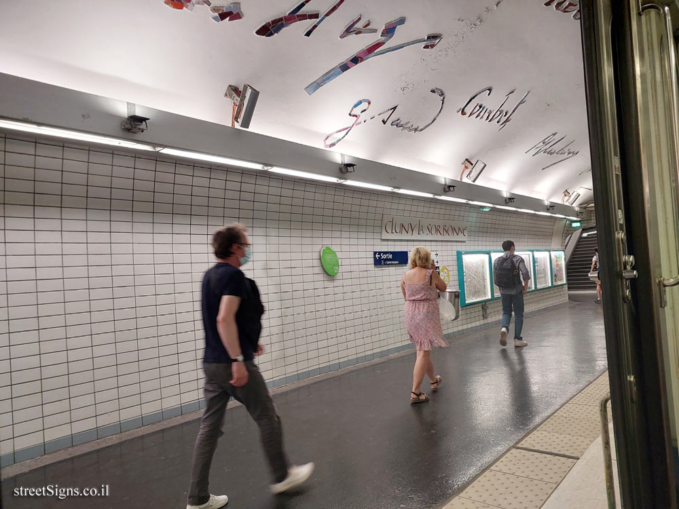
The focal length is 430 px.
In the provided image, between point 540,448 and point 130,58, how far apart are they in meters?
4.82

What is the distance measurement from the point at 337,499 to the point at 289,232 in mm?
3848

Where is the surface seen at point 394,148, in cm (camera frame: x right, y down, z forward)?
(89, -170, 693)

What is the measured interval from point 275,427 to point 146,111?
9.69ft

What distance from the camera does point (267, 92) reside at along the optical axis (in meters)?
4.97

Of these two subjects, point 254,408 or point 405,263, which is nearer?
point 254,408

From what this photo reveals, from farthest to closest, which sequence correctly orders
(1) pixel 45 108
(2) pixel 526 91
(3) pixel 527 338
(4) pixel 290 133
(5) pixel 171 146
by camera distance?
(3) pixel 527 338
(2) pixel 526 91
(4) pixel 290 133
(5) pixel 171 146
(1) pixel 45 108

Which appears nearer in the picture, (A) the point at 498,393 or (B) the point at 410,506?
(B) the point at 410,506

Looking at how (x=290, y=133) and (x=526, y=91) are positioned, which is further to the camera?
(x=526, y=91)

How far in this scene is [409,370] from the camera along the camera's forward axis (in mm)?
6324

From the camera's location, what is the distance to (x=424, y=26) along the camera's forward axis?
4.86 m

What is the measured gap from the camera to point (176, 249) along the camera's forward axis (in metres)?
4.94

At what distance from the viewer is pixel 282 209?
597cm

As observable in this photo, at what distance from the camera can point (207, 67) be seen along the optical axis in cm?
440

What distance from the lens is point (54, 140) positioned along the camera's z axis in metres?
3.88

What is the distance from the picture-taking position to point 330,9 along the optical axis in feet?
14.0

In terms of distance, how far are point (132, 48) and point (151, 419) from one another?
366cm

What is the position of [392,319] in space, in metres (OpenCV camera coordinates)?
(0.94, 1.16, 7.64)

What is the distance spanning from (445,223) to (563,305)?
703 cm

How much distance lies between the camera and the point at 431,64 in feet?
18.2

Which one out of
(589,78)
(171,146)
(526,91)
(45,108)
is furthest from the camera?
(526,91)

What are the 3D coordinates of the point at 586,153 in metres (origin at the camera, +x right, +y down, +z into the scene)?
(6.22, -2.54, 10.88)

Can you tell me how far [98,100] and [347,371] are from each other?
4679 mm
